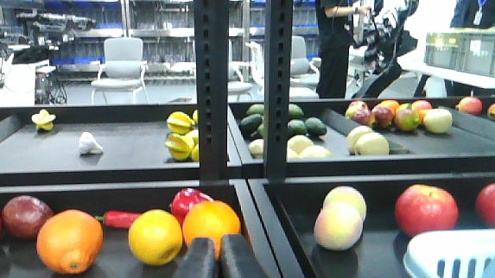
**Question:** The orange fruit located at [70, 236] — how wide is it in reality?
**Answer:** 0.092m

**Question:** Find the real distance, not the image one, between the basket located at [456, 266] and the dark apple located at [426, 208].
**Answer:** 0.274m

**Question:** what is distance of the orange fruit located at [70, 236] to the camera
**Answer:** 0.622m

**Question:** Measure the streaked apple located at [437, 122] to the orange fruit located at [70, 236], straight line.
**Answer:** 1.223m

